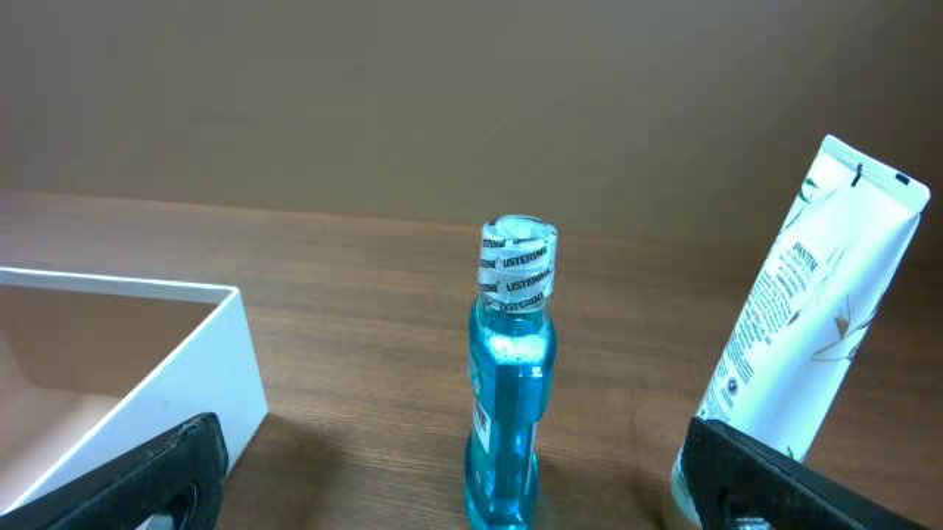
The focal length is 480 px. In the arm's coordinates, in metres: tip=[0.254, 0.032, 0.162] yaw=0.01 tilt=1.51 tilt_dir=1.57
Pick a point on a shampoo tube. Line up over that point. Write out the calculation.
Shampoo tube: at (803, 331)
Where the gripper would land: below the image
Offset right in the image: about 0.129 m
Offset up in the image: about 0.080 m
Image right, in the arm's axes = (cos(yaw), sin(yaw)) = (cos(0.01), sin(0.01)) = (1.000, 0.010)
Image up, in the arm's axes = (-sin(yaw), cos(yaw)) = (-0.010, 1.000)
Move = offset right * image right + offset up * image up = 0.129 * (1.000, 0.010) + 0.080 * (-0.010, 1.000) = (0.128, 0.081) m
Goal = tip + move = (0.254, 0.032) + (0.128, 0.081) = (0.382, 0.113) m
Distance to move = sqrt(0.128^2 + 0.081^2) = 0.151 m
Already lined up (within 0.02 m)? 0.151 >= 0.02, so no
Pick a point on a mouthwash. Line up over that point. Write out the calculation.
Mouthwash: at (512, 398)
Where the gripper would land: below the image
Offset right in the image: about 0.021 m
Offset up in the image: about 0.080 m
Image right, in the arm's axes = (cos(yaw), sin(yaw)) = (cos(0.01), sin(0.01)) = (1.000, 0.010)
Image up, in the arm's axes = (-sin(yaw), cos(yaw)) = (-0.010, 1.000)
Move = offset right * image right + offset up * image up = 0.021 * (1.000, 0.010) + 0.080 * (-0.010, 1.000) = (0.020, 0.080) m
Goal = tip + move = (0.254, 0.032) + (0.020, 0.080) = (0.274, 0.112) m
Distance to move = sqrt(0.020^2 + 0.080^2) = 0.082 m
Already lined up (within 0.02 m)? 0.082 >= 0.02, so no
